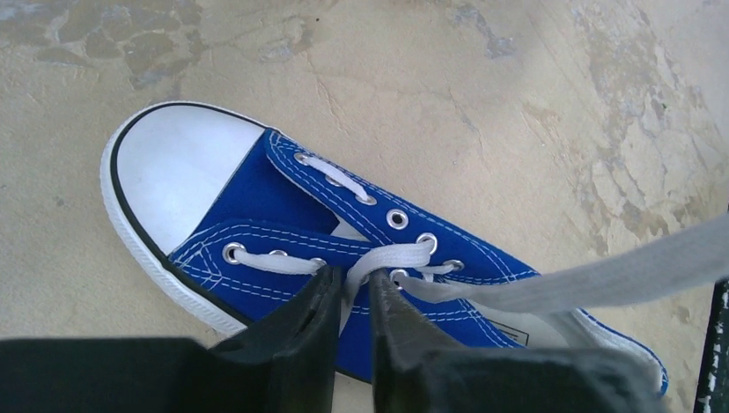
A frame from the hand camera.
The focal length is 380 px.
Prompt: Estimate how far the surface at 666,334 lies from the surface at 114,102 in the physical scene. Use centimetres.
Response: The surface at 114,102 and the surface at 666,334 sit about 37.1cm from each other.

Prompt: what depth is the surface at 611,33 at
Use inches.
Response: The surface at 611,33 appears at a camera distance of 13.8in.

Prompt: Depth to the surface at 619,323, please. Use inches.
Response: The z-distance from the camera to the surface at 619,323 is 9.6in.

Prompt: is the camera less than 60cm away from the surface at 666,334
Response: yes

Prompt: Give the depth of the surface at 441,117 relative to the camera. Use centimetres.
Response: The range from the camera to the surface at 441,117 is 25.7cm.

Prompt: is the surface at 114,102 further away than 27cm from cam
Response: no

